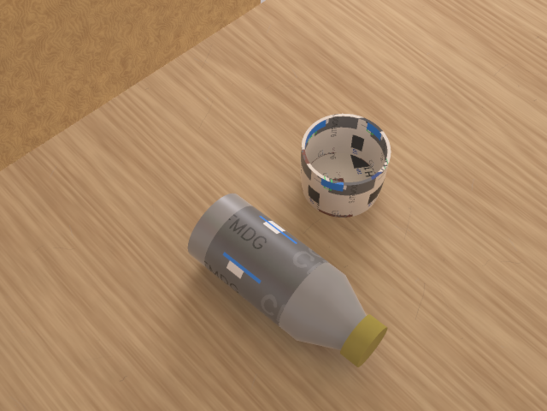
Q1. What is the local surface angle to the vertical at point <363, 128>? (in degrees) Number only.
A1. 0

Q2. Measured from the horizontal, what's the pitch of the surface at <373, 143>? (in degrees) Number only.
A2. 89

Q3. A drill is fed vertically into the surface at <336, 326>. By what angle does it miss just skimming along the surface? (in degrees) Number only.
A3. 48

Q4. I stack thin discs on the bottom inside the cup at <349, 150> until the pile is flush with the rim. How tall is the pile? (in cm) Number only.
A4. 4

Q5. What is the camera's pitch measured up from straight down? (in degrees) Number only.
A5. 33

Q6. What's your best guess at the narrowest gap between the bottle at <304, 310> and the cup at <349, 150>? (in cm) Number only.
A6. 4

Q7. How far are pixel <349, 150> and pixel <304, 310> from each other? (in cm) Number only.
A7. 16

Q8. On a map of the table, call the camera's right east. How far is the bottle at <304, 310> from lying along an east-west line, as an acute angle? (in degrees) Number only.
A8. 41

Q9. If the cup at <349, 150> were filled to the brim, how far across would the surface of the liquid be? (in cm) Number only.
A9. 6

